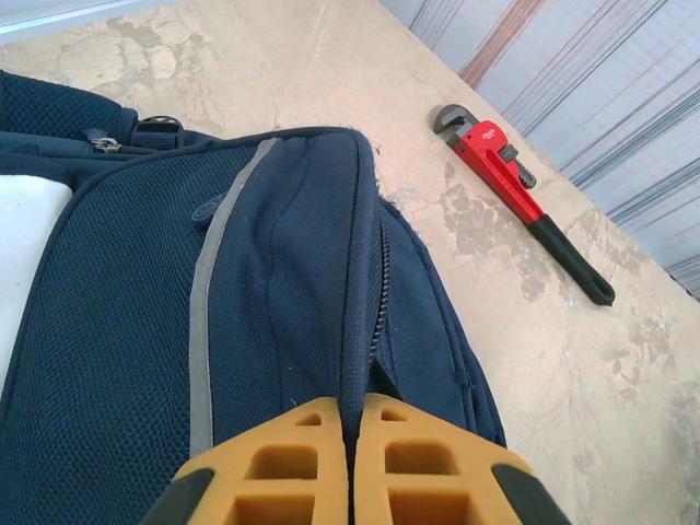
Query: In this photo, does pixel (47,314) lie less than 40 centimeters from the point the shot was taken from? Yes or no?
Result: yes
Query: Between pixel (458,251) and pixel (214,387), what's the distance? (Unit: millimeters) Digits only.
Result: 327
